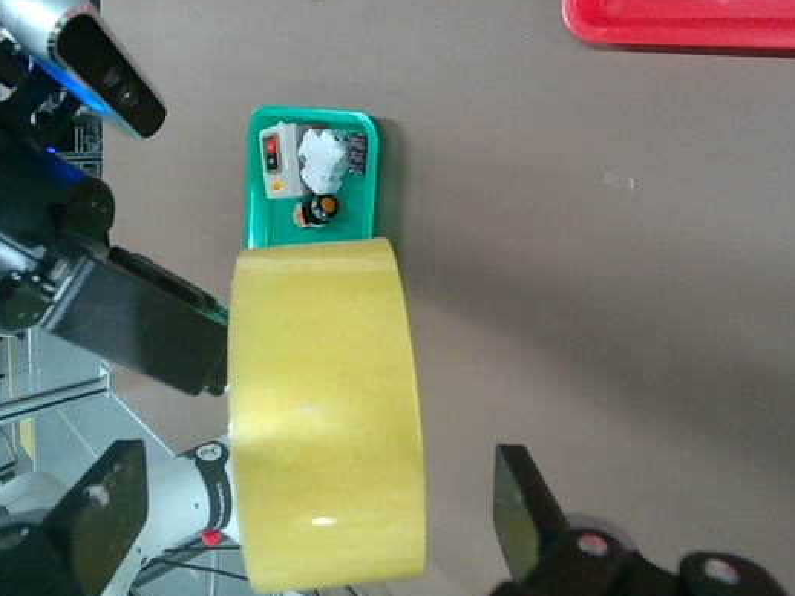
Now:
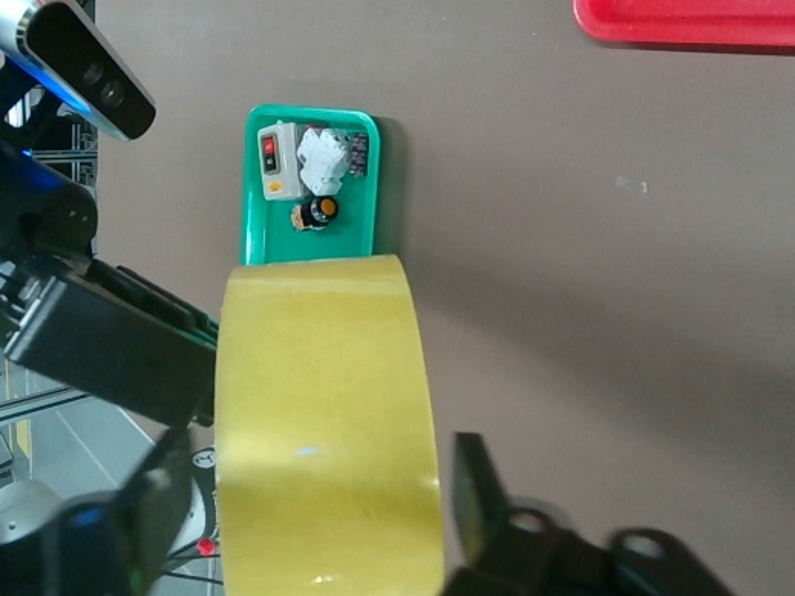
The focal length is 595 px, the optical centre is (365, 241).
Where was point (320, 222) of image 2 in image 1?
[321, 220]
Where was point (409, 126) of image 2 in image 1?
[407, 126]
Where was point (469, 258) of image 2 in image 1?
[465, 253]
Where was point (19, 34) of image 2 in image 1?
[50, 43]
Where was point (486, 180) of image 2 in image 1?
[480, 177]
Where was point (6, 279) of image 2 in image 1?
[38, 262]
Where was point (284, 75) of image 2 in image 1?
[284, 77]
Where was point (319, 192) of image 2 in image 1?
[319, 190]
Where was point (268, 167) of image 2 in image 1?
[270, 167]
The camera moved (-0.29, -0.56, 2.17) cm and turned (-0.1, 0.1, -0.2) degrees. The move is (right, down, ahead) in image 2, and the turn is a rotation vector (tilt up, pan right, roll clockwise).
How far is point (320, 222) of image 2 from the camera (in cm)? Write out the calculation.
Same point in image 1: (321, 220)
Lens distortion: small
Without the rotation = (321, 220) rotated by (0.1, -0.1, 0.2) degrees = (320, 219)
Disparity in y = 219 - 222 = -3 px, too small to triangulate
Estimated depth: about 78.4 cm
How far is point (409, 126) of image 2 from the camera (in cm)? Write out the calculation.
Same point in image 1: (407, 126)
Lens distortion: small
Without the rotation = (407, 126) rotated by (0.1, -0.1, 0.2) degrees = (406, 125)
Disparity in x = 406 - 409 = -3 px, too small to triangulate
Estimated depth: about 69.8 cm
